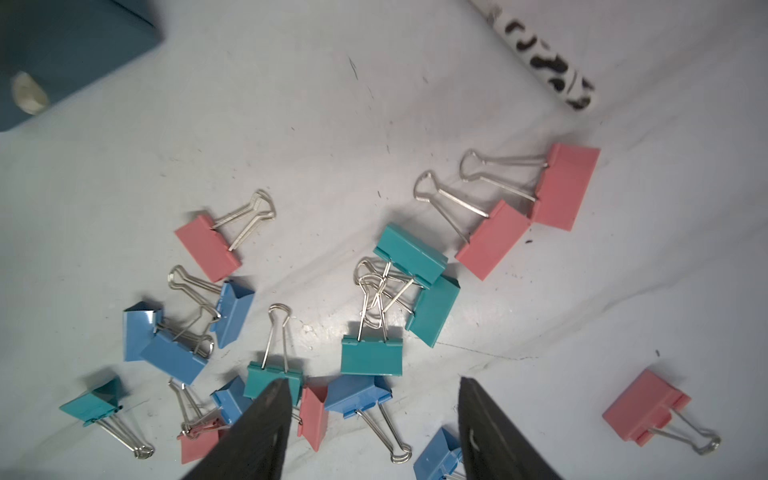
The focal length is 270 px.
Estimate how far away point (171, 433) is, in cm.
28.2
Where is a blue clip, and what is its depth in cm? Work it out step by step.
Pixel: (358, 392)
Endpoints: (325, 405), (384, 379)
Size in the image = √((384 − 325)² + (405 − 379)²) = 64 px
Real size ≈ 5.5 cm
Distance from the camera = focal length × real size / size in the image = 270 × 5.5 / 64 = 23.2 cm
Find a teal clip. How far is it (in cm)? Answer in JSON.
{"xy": [371, 358], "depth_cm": 21.9}
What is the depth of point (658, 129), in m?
0.17
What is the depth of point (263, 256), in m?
0.23
